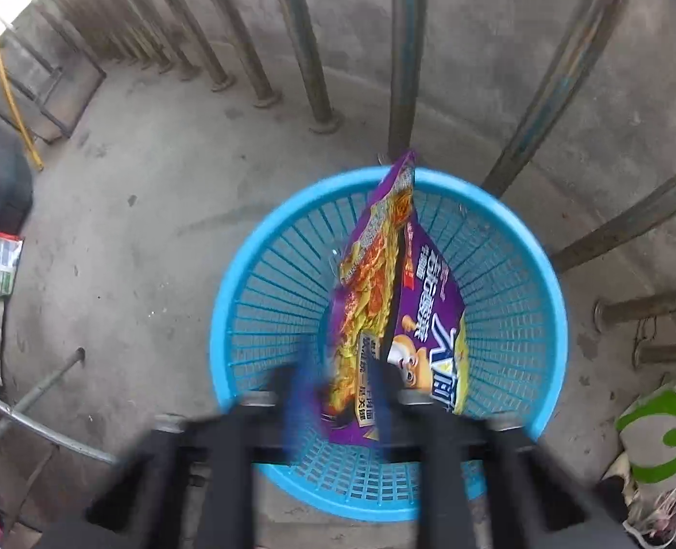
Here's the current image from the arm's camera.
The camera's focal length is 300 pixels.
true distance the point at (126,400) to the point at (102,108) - 33.2 inches
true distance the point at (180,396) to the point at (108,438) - 9.6 inches
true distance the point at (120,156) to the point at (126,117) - 5.8 inches
